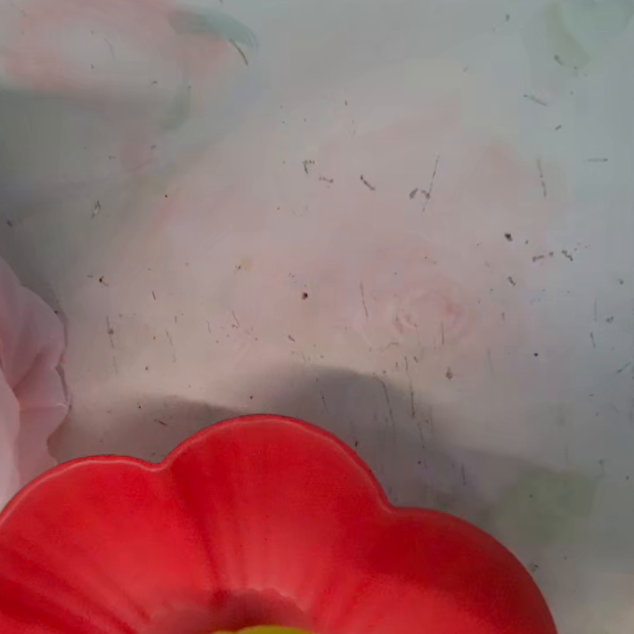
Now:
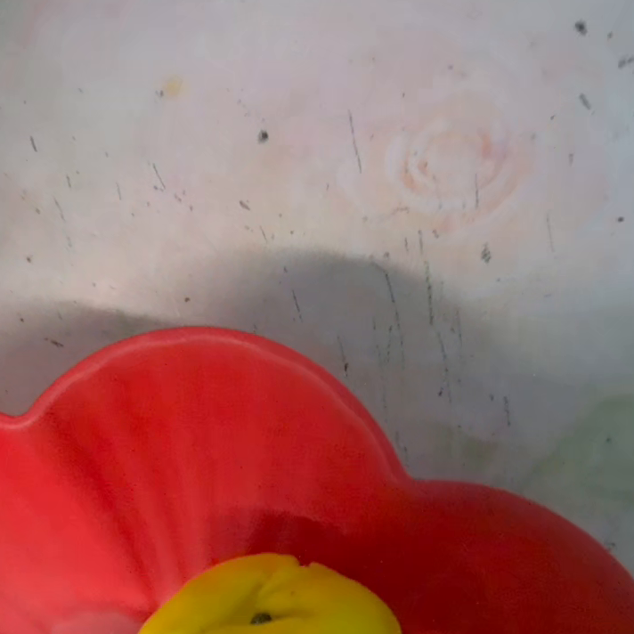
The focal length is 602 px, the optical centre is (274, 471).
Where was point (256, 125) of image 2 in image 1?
[300, 289]
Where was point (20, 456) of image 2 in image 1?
[152, 490]
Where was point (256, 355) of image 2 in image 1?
[302, 432]
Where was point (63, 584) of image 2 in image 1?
[162, 582]
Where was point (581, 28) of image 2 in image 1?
[508, 236]
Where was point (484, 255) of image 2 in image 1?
[448, 374]
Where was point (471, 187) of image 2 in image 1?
[439, 331]
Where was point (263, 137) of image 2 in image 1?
[304, 296]
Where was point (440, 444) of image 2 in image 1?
[419, 497]
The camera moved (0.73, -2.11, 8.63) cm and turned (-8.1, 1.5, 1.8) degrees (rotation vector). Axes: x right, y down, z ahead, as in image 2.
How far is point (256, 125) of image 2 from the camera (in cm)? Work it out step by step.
Same point in image 1: (300, 289)
Lens distortion: small, but non-square pixels can throw off triangulation
Estimated depth ≈ 18.4 cm
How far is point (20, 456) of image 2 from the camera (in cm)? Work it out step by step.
Same point in image 1: (152, 490)
Lens distortion: small
Corrected for the turn = (152, 490) rotated by (8.1, -1.5, -1.8) degrees = (134, 409)
Parallax in x = 134 − 20 = 114 px
Pixels from centre = 134 − 274 = -140 px
Depth = (focal length × move right − pixels from centre × move ahead) ÷ parallax = (602 × 0.73 − (-140) × 8.63) ÷ 114 = (439.46 − (-1208.2)) ÷ 114 = 1647.66 ÷ 114 = 14.5 cm
